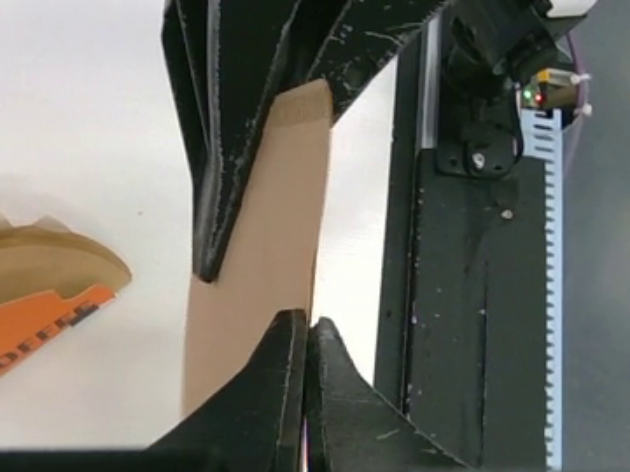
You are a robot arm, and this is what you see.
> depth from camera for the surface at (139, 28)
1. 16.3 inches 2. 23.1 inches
2. 23.1 inches
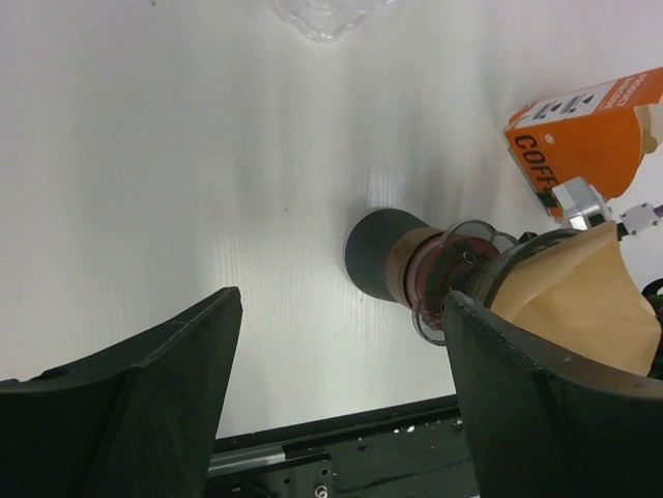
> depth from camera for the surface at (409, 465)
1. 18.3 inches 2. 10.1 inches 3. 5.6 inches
1. 18.3 inches
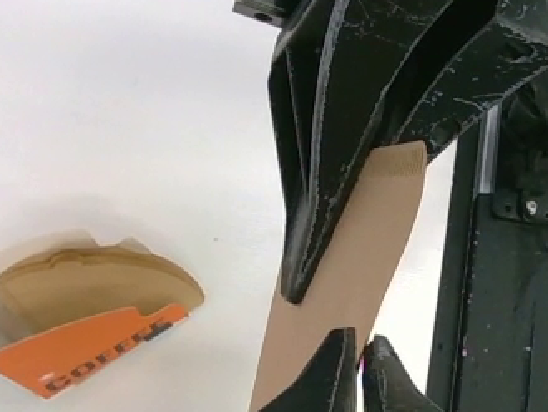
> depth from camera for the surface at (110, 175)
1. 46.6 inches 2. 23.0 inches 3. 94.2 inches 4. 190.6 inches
2. 23.0 inches
